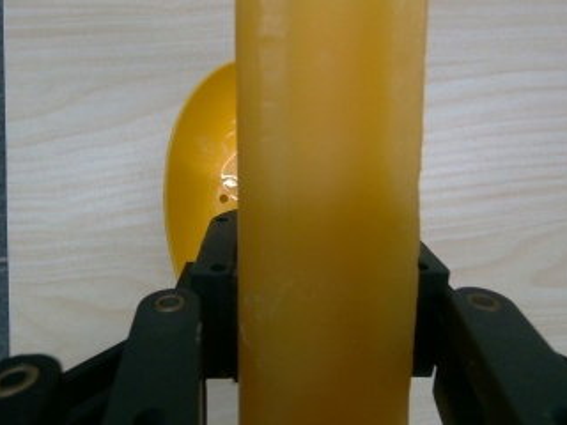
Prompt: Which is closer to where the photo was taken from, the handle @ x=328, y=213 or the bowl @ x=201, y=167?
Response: The handle sits closer.

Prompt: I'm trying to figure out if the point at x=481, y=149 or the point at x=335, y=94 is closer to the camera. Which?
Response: It's the point at x=335, y=94.

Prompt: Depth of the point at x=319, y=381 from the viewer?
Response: Looks like 0.067m.

